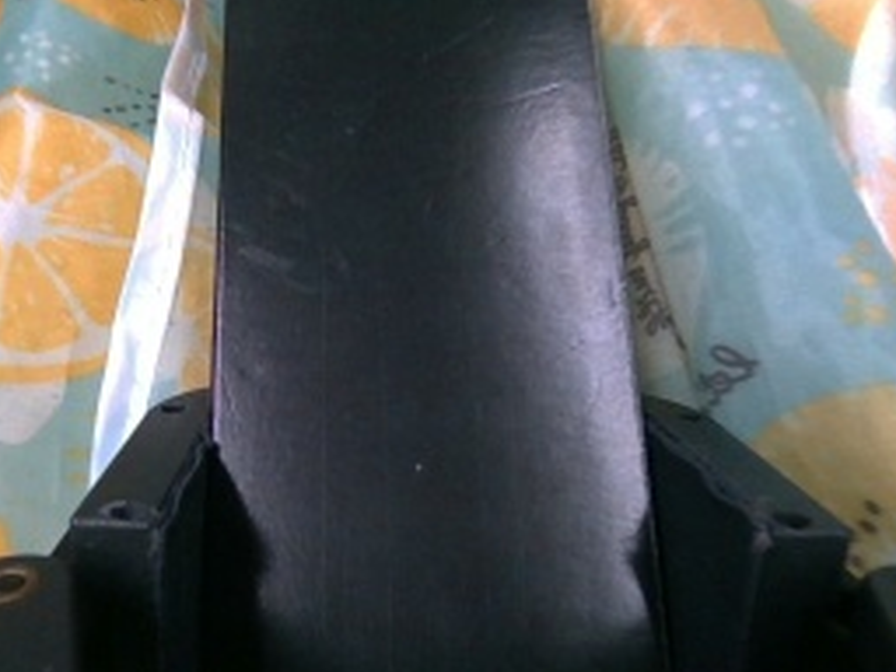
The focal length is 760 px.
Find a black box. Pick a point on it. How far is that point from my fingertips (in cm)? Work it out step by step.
Where the fingertips would meet: pixel (406, 432), depth ≈ 11.2 cm
Black box: pixel (428, 320), depth ≈ 9.0 cm
Ahead = object depth − fingertip depth = 9.0 − 11.2 = -2.2 cm
Right of the fingertips ≈ 0.1 cm
Down from the fingertips ≈ -1.5 cm
Total distance = √(ahead² + right² + down²) = √((-2.2)² + 0.1² + (-1.5)²) = 2.7 cm
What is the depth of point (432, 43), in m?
0.102
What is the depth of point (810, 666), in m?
0.071
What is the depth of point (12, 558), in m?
0.070
